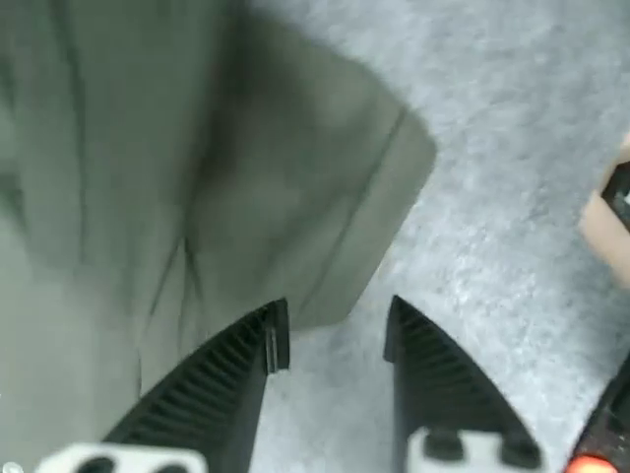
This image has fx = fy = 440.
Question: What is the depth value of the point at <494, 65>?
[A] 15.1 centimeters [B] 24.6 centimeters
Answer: [A]

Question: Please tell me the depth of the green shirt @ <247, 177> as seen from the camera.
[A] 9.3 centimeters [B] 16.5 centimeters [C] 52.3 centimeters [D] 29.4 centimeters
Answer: [B]

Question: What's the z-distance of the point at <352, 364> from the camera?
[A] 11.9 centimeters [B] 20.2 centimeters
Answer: [B]

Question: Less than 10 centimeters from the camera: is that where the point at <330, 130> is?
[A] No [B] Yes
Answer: [A]

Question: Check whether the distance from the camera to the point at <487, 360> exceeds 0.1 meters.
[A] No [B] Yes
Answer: [B]

